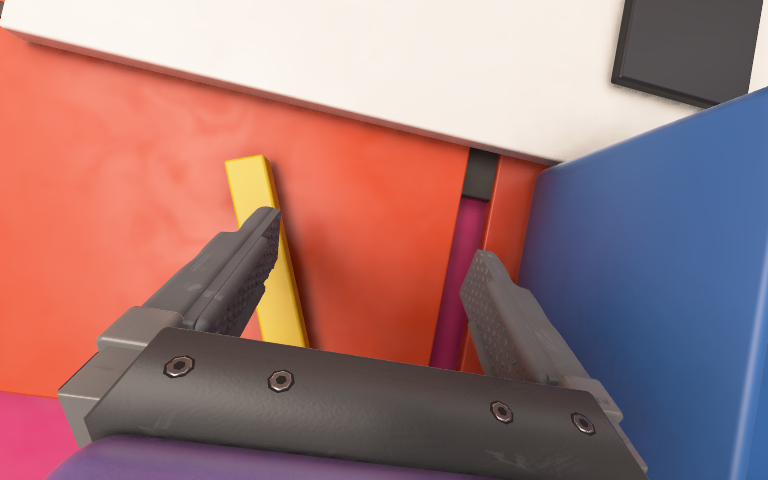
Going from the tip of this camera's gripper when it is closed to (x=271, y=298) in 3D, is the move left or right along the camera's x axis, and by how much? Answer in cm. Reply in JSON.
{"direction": "left", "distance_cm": 5.8}

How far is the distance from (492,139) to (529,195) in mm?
46

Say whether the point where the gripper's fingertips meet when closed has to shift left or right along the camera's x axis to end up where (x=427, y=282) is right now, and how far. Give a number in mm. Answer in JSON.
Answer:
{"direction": "right", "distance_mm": 31}

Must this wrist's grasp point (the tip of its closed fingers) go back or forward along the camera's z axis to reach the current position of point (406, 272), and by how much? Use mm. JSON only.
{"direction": "forward", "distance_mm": 38}

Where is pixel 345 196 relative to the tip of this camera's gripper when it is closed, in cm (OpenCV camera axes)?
(-2.0, -3.3, 3.4)

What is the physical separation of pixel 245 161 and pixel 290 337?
10.0cm

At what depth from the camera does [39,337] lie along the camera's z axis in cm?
16.9

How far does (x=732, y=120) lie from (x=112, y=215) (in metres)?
0.273

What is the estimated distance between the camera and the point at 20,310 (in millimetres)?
168

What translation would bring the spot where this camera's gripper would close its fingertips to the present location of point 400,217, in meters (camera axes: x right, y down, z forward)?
(0.014, -0.021, 0.038)

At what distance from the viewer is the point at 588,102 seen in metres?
0.192

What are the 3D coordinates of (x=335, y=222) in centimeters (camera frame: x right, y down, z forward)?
(-2.9, -1.1, 18.7)

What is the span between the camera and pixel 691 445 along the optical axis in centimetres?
8.9

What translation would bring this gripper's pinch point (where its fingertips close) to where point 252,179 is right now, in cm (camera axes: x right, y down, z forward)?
(-6.8, -4.0, 1.5)

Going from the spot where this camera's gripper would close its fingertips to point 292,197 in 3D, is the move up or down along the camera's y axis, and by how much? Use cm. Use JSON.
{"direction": "up", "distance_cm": 3.2}

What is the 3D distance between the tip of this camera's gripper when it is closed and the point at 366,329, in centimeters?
6.0

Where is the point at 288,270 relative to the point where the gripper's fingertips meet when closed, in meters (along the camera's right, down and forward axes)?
(-0.049, 0.010, 0.018)

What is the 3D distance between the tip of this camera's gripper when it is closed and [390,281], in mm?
42

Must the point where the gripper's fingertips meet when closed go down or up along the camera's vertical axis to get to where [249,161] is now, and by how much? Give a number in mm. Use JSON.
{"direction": "up", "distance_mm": 50}

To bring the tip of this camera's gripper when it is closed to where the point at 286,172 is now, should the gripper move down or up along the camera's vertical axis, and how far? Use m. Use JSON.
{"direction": "up", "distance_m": 0.047}
